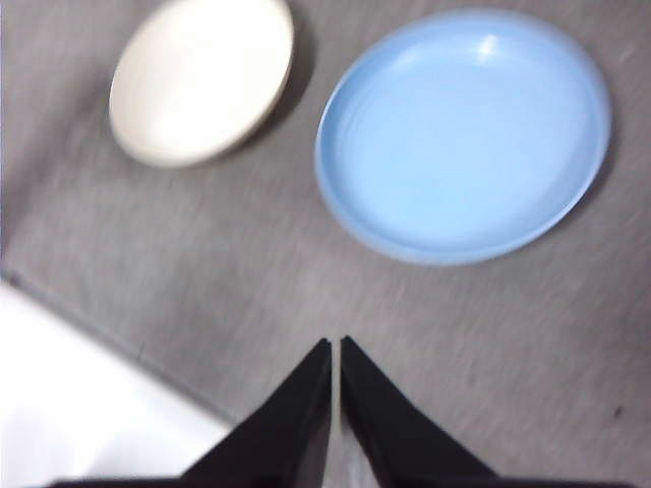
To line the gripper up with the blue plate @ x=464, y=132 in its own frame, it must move 1 inch up.
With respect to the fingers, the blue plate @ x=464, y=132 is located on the right.
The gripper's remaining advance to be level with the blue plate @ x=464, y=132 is 10 inches.
